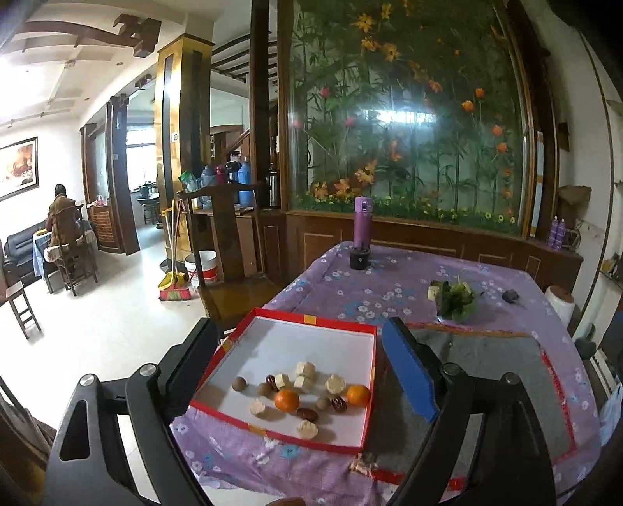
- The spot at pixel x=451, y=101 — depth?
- 3.6ft
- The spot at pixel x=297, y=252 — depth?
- 5.9ft
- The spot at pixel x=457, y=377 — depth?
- 0.2ft
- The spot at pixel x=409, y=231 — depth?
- 4.7ft
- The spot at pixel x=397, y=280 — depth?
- 2.3ft
